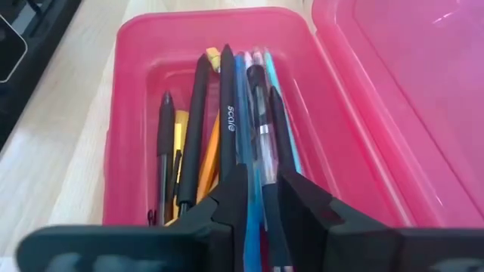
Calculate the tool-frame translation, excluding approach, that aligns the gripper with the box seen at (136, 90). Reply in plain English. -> The in-plane displacement from the gripper axis to the box seen at (136, 90) amounts to 8.6 cm left and 2.5 cm up.
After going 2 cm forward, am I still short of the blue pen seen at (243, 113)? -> yep
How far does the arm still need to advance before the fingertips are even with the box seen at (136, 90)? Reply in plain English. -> The approach depth from the fingertips to the box seen at (136, 90) is about 8.1 cm.
